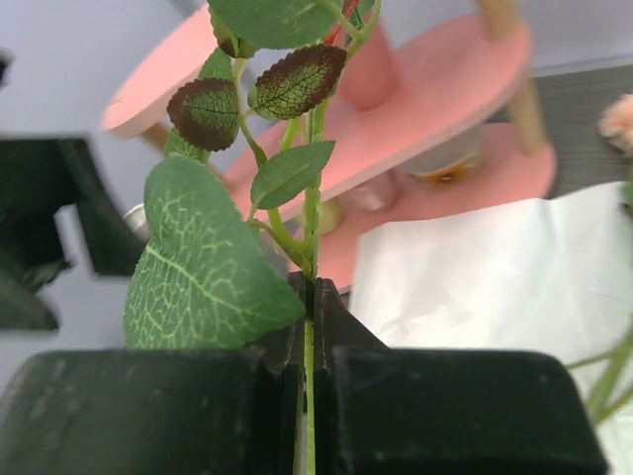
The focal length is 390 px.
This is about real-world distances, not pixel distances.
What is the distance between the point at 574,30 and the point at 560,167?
21.4cm

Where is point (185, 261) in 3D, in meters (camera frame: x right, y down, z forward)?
(-0.030, 0.006, 0.087)

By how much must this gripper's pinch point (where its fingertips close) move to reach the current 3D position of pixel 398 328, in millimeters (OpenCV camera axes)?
(99, 92, 317)

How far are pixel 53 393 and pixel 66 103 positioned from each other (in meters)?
0.880

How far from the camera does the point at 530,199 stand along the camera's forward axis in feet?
1.473

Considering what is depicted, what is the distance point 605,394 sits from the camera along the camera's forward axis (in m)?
0.334

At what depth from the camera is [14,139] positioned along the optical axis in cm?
24.1

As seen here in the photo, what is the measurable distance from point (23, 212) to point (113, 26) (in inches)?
27.65

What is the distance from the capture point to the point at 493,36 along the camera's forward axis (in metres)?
0.373

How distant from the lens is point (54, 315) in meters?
0.184

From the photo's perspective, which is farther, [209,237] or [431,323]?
[431,323]

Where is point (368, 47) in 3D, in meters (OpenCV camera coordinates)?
(0.049, -0.183, 0.373)

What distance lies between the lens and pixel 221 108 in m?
0.111

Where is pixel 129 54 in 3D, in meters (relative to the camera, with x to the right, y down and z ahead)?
(-0.392, -0.378, 0.795)

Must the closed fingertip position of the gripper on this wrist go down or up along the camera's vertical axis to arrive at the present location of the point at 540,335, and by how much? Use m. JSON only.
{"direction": "down", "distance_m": 0.083}

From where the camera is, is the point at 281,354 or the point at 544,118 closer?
the point at 281,354

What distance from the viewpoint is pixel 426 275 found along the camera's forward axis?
477 mm

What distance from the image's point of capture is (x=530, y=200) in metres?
0.448

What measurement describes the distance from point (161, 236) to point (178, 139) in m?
0.033

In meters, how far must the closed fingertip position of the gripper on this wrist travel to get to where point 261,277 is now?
0.066

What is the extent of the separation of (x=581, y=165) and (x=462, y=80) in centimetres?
21.0

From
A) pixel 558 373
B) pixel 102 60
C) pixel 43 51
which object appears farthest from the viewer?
pixel 102 60

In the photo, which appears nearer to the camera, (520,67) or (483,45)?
(520,67)

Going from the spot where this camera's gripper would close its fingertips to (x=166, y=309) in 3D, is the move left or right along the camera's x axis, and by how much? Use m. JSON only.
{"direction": "left", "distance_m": 0.033}

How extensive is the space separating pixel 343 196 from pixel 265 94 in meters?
0.506

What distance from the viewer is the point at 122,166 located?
0.818 m

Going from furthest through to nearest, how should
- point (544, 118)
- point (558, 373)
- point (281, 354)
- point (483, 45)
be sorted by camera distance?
point (544, 118) → point (483, 45) → point (281, 354) → point (558, 373)
